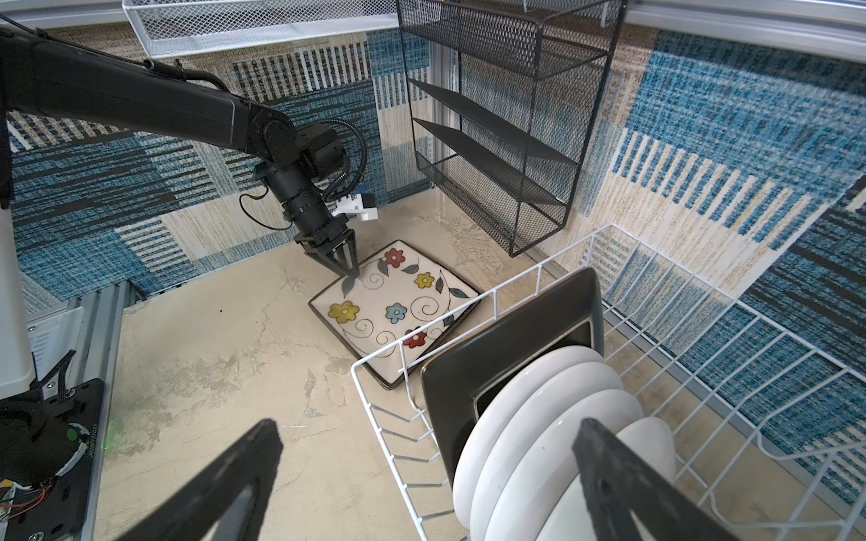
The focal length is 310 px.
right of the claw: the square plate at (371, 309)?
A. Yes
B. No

B

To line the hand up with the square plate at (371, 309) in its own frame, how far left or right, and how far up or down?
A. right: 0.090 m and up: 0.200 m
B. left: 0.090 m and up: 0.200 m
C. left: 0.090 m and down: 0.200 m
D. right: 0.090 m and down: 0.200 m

C

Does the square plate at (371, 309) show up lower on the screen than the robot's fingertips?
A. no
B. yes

A

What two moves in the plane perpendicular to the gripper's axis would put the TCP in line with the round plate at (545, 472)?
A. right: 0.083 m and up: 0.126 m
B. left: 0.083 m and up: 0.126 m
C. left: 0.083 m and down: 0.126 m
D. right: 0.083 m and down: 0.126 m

D

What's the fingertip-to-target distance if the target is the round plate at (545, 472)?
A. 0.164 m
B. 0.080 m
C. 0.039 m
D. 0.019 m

A

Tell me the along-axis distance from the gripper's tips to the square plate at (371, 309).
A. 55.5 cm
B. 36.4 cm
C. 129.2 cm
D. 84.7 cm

B

